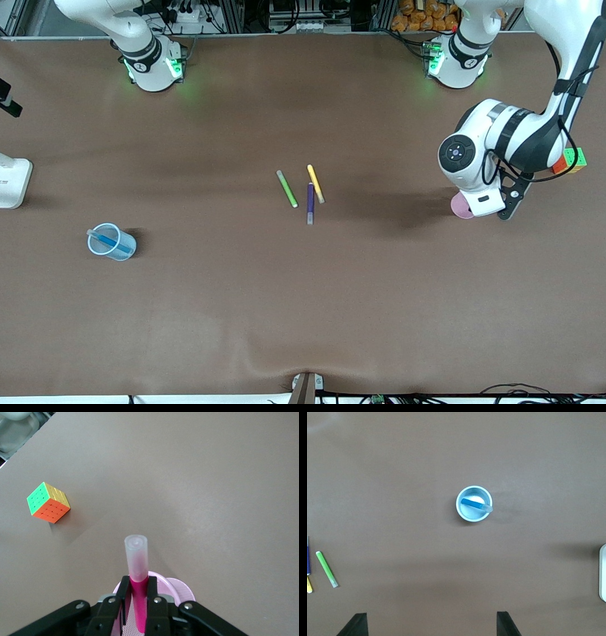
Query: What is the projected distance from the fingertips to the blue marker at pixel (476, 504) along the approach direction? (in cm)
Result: 42.8 cm along the approach axis.
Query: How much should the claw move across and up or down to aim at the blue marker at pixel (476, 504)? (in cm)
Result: Shift it 9.3 cm to the right and 9.6 cm up.
